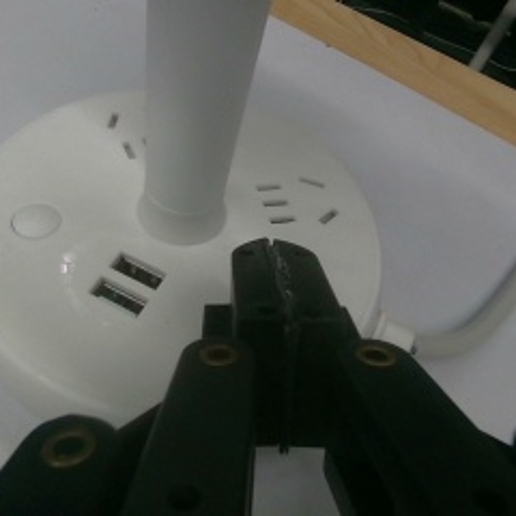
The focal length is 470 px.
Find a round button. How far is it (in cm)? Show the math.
Position in the image: (35, 220)
Edge pixels: (15, 231), (57, 210)
Size in pixels = √((57 − 15)² + (231 − 210)²) = 47 px
Real size ≈ 1.2 cm
Depth = focal length × real size ÷ size in pixels = 470 × 1.2 ÷ 47 = 12.0 cm
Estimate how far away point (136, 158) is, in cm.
13.9
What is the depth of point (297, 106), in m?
0.219
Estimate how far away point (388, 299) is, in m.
0.161
